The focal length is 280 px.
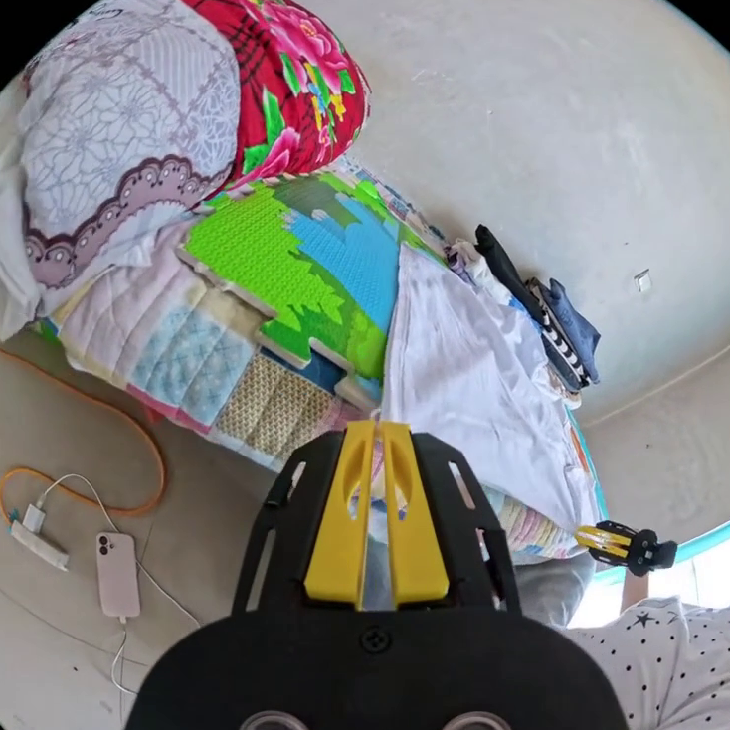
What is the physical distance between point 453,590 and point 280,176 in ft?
1.699

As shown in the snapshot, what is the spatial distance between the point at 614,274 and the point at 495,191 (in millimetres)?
749

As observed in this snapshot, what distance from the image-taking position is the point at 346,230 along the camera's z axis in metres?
0.444

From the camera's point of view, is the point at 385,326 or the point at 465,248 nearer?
the point at 385,326

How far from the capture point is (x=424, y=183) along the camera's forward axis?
100.7 centimetres

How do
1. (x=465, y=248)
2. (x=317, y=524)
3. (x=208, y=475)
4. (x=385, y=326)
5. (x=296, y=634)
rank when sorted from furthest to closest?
(x=465, y=248), (x=208, y=475), (x=385, y=326), (x=317, y=524), (x=296, y=634)

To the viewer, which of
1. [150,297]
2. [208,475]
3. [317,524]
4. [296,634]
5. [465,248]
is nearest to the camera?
[296,634]

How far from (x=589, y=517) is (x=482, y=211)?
1.183 metres

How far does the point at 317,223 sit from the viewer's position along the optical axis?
0.379 meters

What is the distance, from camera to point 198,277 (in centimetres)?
21.8

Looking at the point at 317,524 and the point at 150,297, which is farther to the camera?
the point at 150,297

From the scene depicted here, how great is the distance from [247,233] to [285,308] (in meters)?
0.100

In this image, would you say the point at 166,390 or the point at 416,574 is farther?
the point at 166,390

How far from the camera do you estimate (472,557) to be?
2.22 inches

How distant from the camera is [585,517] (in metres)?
0.509

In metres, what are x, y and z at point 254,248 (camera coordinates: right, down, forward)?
(-0.110, -0.119, 0.260)

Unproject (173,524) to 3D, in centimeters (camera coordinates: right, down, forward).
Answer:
(-49.6, 37.3, 53.5)

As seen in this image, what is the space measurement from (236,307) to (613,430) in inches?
97.70

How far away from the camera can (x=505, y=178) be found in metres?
0.920

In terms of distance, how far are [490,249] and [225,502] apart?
1.107 meters

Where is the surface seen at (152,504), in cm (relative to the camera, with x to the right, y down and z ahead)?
(-54.8, 32.0, 53.1)

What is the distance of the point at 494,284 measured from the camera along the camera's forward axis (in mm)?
855

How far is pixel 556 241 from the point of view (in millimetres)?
1037
